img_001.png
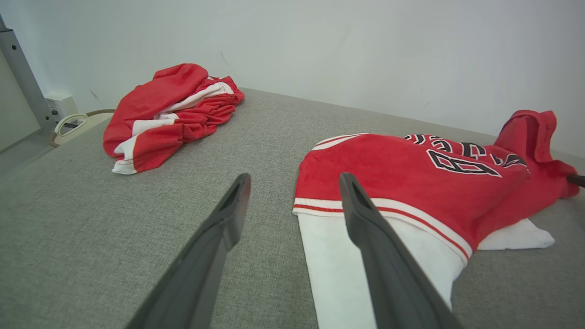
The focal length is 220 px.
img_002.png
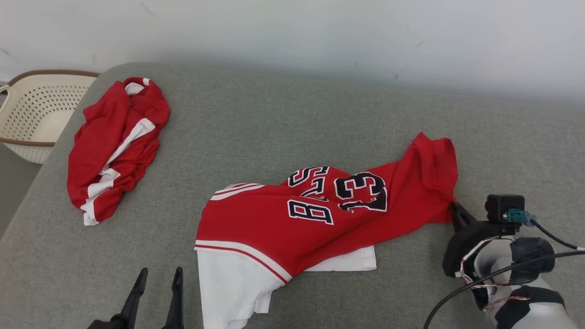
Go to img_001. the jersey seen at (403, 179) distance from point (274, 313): 15 centimetres.
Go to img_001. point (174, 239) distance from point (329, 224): 12 centimetres.
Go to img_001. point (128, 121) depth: 22 centimetres.
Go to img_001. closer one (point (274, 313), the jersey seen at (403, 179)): Point (274, 313).
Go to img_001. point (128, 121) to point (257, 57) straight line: 41 centimetres.
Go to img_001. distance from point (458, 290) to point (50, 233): 31 centimetres.
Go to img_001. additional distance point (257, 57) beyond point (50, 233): 40 centimetres.
